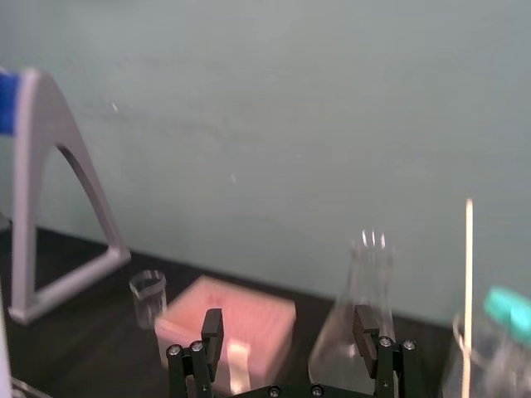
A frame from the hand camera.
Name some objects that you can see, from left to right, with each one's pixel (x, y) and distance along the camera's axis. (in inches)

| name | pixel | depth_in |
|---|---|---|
| blue plastic object | [8, 82] | 14.2 |
| gray plastic stand | [45, 121] | 14.0 |
| small glass beaker | [148, 287] | 15.1 |
| pink box | [262, 322] | 12.3 |
| glass erlenmeyer flask | [335, 360] | 11.2 |
| small glass beaker | [486, 337] | 10.2 |
| blue plastic object | [507, 308] | 9.3 |

